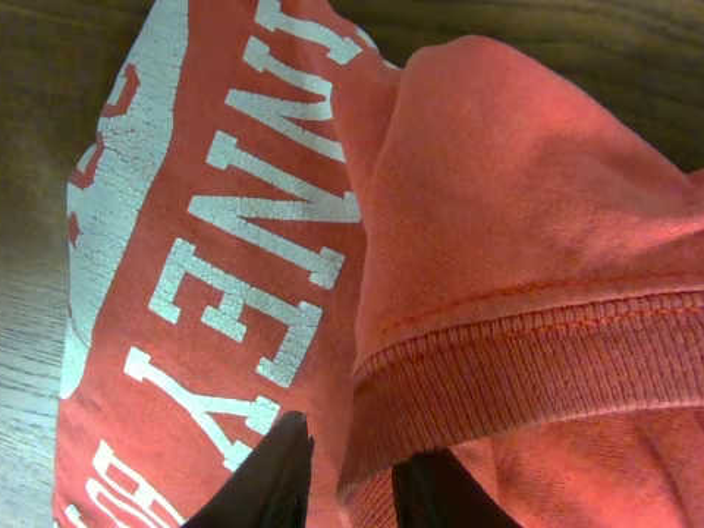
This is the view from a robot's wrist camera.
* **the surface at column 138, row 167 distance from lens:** 4.6 inches
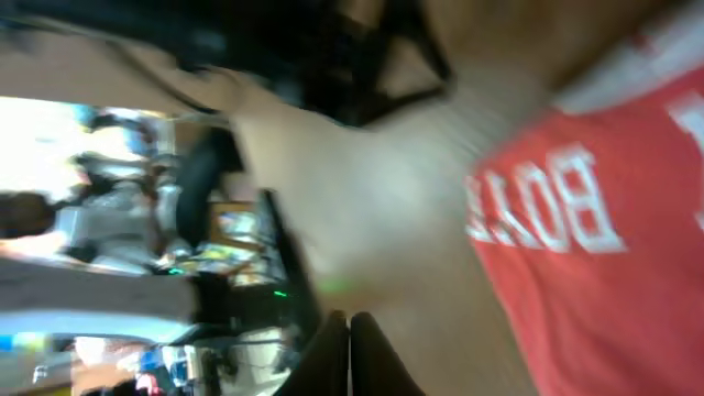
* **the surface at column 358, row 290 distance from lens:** 15.2 inches
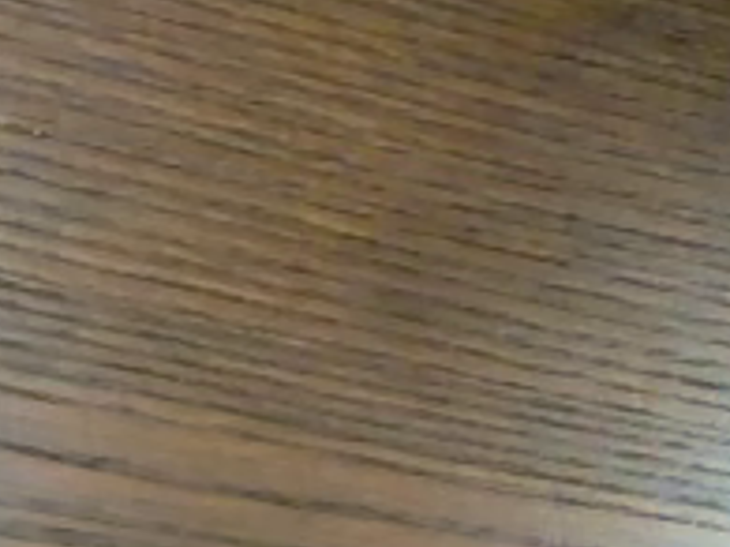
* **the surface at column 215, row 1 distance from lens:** 4.3 inches
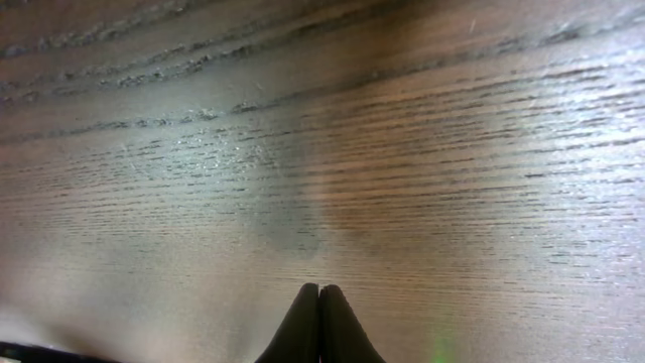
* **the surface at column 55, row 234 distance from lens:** 5.4 inches
